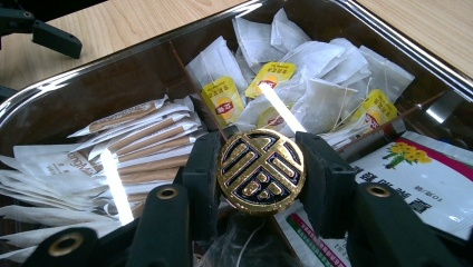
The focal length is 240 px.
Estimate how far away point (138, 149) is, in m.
0.144
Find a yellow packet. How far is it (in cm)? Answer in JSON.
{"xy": [277, 71], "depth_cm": 15.9}
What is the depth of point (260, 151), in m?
0.090
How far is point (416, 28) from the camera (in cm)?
24.0
